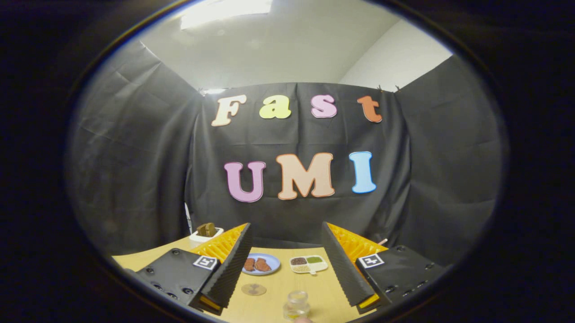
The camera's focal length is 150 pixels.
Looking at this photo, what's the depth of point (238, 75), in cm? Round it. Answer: 171 cm
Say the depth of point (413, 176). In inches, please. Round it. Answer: 30 in
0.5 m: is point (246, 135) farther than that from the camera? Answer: yes
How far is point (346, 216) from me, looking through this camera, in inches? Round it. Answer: 32 in
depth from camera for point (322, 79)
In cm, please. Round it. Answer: 203 cm
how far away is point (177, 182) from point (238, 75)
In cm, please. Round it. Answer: 193 cm
